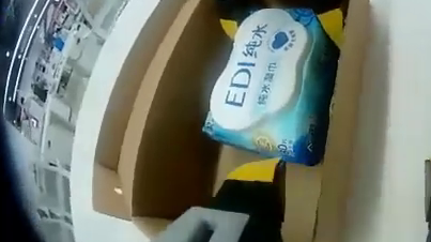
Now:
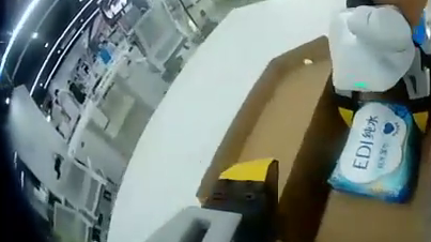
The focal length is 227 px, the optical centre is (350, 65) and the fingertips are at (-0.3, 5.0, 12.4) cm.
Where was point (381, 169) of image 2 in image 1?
[263, 105]
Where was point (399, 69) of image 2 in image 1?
out of view
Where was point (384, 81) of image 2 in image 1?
out of view
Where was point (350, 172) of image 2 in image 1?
[222, 113]
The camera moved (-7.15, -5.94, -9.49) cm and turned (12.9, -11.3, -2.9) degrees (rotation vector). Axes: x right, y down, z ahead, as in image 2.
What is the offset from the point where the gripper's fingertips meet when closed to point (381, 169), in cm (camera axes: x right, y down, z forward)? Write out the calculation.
Same point in image 1: (263, 105)
Lens distortion: too large to triangulate
Estimated depth ≈ 24.2 cm
Right of the camera ≈ 3.6 cm
Down from the camera ≈ 12.1 cm
From the fingertips = (right, down, depth) - fingertips = (3.6, 12.1, 24.2) - (-0.3, 5.0, 12.4) = (3.9, 7.1, 11.8) cm
Would closing now pinch that exact spot? no
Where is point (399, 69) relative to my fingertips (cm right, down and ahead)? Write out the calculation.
Same point in image 1: out of view, so can't triangulate
Estimated depth ≈ 19.2 cm
Right of the camera = (x - centre x) × depth / focal length = (399 - 350) × 19.2 / 227 = 4.1 cm
Down from the camera = (y - centre y) × depth / focal length = (69 - 65) × 19.2 / 227 = 0.3 cm
From the fingertips = (right, down, depth) - fingertips = (4.1, 0.3, 19.2) - (-0.3, 5.0, 12.4) = (4.4, -4.7, 6.8) cm
Would closing now pinch that exact spot? no
